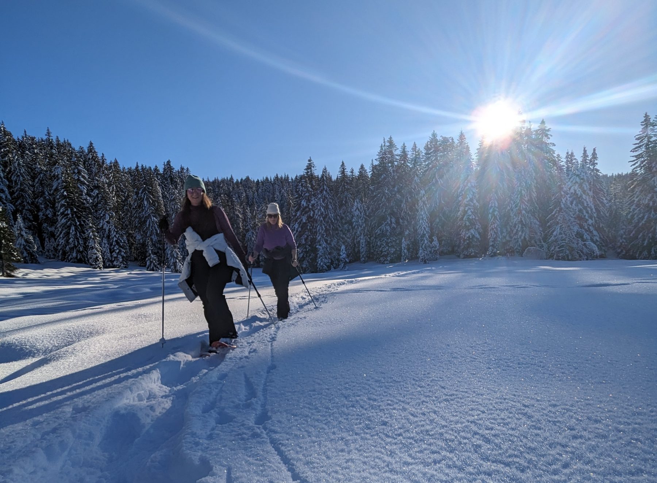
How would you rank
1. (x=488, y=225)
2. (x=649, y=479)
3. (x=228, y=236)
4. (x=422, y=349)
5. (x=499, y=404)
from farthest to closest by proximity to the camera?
(x=488, y=225) > (x=228, y=236) > (x=422, y=349) > (x=499, y=404) > (x=649, y=479)

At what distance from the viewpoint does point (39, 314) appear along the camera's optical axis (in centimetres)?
590

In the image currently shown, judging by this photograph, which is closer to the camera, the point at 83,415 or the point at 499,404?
the point at 499,404

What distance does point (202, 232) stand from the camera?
3488 millimetres

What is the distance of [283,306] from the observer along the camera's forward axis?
482 cm

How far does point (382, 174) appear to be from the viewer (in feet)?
109

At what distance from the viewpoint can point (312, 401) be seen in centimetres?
175

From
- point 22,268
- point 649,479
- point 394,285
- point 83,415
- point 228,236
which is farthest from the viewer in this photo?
point 22,268

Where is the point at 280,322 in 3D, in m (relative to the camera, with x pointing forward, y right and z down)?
(4.30, -0.70, 1.18)

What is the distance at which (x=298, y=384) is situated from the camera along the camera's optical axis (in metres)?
1.99

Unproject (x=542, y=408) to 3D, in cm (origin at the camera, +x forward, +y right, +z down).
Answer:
(142, 104, 81)

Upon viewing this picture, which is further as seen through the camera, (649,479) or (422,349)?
(422,349)

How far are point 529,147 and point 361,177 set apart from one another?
2437cm

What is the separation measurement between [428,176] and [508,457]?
34.1m

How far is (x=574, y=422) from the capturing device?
1.29 metres

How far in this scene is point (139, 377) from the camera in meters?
2.30

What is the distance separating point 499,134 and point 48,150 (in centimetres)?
5751

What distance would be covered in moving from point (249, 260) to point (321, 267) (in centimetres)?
2798

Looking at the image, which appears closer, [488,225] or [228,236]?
[228,236]

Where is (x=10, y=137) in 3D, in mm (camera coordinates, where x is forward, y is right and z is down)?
(34562, -37490, -12317)

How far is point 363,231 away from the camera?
38.9 metres

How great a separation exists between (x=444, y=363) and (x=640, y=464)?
3.44 feet

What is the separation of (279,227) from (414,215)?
2891 cm
